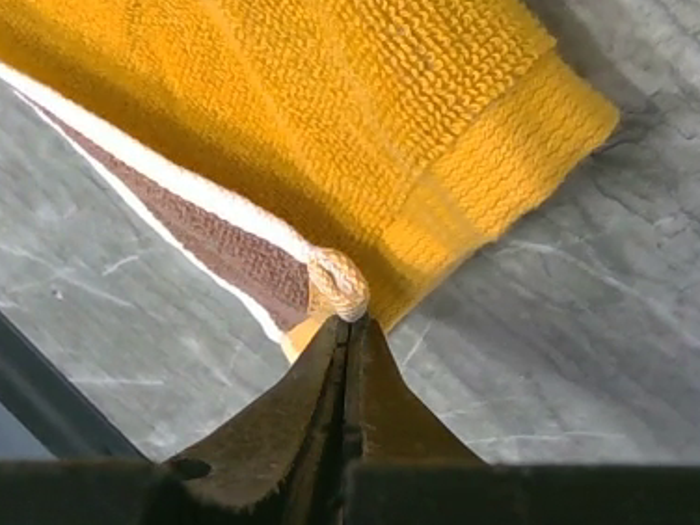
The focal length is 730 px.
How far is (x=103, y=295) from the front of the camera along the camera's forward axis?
263 millimetres

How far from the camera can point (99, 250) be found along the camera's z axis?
24.2 centimetres

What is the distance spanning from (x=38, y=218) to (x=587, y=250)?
200 mm

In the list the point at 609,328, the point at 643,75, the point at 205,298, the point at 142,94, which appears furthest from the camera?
the point at 205,298

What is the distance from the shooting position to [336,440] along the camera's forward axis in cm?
9.0

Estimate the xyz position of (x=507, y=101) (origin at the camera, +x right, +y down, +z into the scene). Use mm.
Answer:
(23, -23, 105)

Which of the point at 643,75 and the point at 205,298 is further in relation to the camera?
the point at 205,298

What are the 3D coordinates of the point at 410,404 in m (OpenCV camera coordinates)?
(0.008, 0.019, 0.098)

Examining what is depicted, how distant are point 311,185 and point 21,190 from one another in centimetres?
15.1

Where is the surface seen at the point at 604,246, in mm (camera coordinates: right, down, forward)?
(43, -3, 123)

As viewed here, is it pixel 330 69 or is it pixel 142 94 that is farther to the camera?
pixel 142 94

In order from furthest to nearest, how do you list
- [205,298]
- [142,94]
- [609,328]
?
[205,298] > [142,94] > [609,328]

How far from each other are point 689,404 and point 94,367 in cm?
25.3

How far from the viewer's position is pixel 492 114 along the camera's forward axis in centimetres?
10.7

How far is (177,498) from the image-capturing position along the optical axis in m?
0.039

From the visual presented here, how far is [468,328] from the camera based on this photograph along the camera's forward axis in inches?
6.17

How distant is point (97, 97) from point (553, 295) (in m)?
0.111

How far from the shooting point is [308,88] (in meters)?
0.128

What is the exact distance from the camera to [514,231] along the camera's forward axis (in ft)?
0.435

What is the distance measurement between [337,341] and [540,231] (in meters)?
0.041

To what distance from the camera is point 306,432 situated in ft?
0.289

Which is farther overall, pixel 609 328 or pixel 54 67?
pixel 54 67
